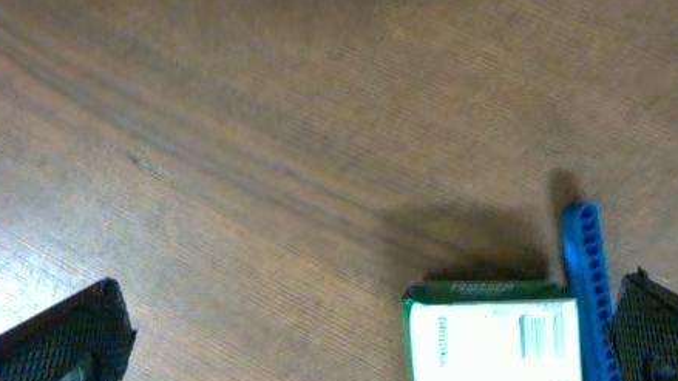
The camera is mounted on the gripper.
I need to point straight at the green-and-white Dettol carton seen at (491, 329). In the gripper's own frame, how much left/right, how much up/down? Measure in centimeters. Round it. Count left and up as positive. [-4, -5]
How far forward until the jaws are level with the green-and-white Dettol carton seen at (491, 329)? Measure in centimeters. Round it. 4
